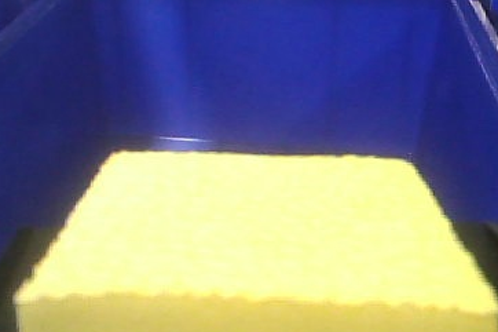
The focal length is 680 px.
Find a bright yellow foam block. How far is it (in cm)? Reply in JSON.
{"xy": [218, 295], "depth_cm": 6.8}
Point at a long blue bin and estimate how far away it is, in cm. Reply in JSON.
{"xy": [128, 59], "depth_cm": 64.8}
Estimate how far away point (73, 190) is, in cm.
59.1
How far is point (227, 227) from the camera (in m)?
0.082
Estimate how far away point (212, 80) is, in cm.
65.0
